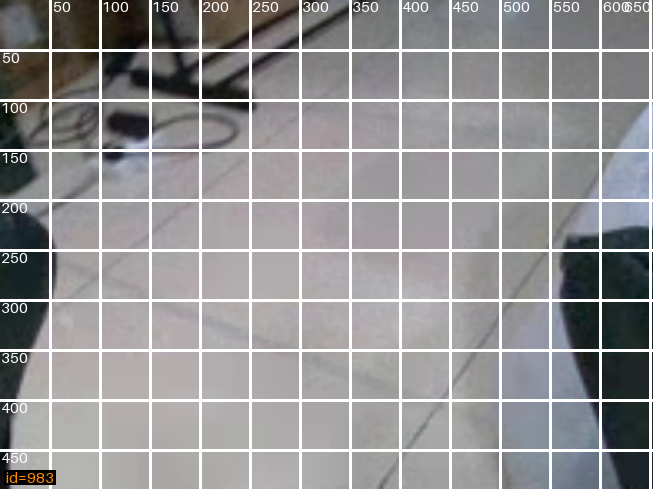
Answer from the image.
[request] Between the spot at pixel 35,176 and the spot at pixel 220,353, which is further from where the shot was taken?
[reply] The spot at pixel 35,176.
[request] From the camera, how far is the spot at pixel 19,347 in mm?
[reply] Approx. 83 millimetres.
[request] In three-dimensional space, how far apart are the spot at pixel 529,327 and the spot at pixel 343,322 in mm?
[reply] Approx. 306 millimetres.
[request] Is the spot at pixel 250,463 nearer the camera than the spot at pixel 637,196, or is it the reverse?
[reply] The spot at pixel 637,196.
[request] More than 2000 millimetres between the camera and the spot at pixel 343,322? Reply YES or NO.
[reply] NO.
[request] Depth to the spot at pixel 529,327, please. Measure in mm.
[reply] Approx. 765 millimetres.
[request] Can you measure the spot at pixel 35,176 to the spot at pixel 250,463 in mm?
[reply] Approx. 818 millimetres.
